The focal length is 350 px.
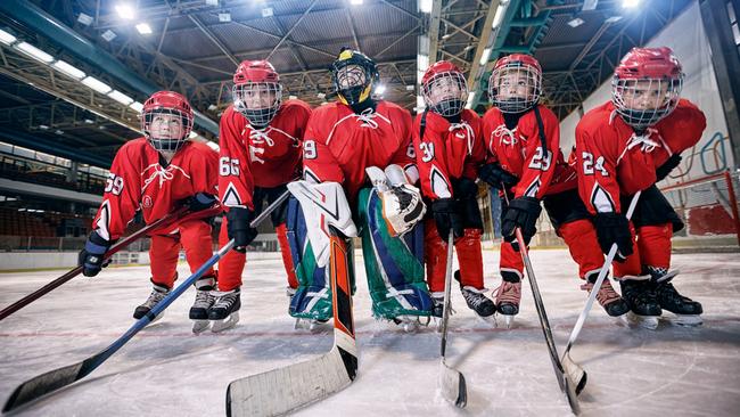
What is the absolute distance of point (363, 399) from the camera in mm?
946

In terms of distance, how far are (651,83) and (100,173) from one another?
27305 millimetres

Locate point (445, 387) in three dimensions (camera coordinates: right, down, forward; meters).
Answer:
(0.21, 0.49, 0.96)

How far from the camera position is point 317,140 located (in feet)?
5.97

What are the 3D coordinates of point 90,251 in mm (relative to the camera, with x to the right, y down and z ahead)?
(-1492, 228, 1874)

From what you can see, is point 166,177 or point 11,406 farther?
point 166,177

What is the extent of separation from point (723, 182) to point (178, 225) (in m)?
7.42

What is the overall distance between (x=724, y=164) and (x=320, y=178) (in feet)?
26.2

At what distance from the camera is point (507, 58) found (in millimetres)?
1842

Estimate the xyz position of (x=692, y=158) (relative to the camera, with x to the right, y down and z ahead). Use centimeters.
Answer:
(630, -97, 686)

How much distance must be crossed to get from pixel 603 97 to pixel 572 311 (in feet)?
35.1

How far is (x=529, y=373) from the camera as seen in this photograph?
1092mm

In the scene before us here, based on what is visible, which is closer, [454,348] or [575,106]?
[454,348]

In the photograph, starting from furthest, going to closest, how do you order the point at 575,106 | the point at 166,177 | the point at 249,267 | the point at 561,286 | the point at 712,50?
the point at 575,106
the point at 249,267
the point at 712,50
the point at 561,286
the point at 166,177

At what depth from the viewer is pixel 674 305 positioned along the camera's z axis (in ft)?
5.39

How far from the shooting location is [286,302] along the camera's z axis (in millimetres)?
2859

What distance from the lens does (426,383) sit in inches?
41.0

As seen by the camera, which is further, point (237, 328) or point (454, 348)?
point (237, 328)

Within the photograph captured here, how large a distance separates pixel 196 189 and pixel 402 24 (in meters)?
7.90

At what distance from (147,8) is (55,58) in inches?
84.5

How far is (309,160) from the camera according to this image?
1.78 meters

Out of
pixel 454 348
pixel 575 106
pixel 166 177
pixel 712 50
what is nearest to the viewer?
pixel 454 348

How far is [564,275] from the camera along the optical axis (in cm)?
401
